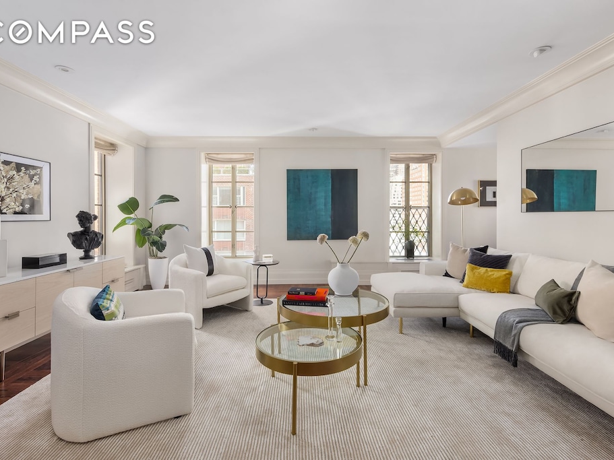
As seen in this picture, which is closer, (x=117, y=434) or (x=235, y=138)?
(x=117, y=434)

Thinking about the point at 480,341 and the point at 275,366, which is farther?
the point at 480,341

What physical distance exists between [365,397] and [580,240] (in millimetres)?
2355

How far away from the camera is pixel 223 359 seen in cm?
280

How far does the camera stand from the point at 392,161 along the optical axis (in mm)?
6025

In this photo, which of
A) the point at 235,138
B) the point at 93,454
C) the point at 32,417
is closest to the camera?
the point at 93,454

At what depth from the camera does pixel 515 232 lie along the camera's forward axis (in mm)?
3932

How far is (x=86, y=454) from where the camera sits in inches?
65.7

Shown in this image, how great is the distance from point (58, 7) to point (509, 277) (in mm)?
3986

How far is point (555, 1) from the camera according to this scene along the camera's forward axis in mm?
2134

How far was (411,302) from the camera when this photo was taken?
3292 millimetres

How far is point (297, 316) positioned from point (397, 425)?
88cm

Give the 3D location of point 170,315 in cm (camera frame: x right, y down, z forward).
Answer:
(-72, 46, 193)

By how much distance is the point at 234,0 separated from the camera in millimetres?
2103

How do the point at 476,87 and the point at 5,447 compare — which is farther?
the point at 476,87

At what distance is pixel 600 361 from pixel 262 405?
179 cm

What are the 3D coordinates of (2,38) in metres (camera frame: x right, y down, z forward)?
(-2.14, -1.35, 2.54)

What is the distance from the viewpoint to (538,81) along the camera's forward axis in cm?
333

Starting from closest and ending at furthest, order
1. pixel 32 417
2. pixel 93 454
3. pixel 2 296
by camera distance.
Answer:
pixel 93 454 → pixel 32 417 → pixel 2 296

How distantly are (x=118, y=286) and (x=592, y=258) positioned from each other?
4.58 m

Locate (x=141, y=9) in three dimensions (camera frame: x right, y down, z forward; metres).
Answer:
(-1.01, -1.35, 2.21)

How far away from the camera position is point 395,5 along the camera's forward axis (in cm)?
216

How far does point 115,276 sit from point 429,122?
14.3 feet
